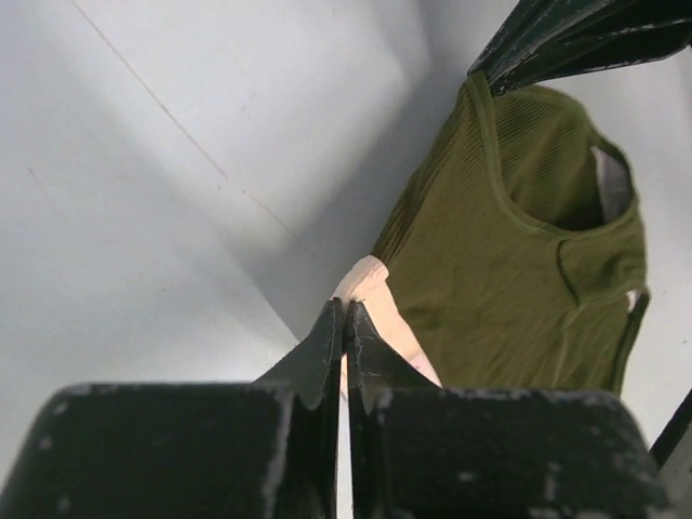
the point at (x=353, y=187) or the point at (x=5, y=300) farther away: the point at (x=353, y=187)
farther from viewpoint the point at (x=491, y=140) vs the point at (x=34, y=216): the point at (x=491, y=140)
nearer to lens (the point at (x=530, y=310) / the point at (x=470, y=193)): the point at (x=470, y=193)
the point at (x=370, y=266) distance from lens: 14.9 cm
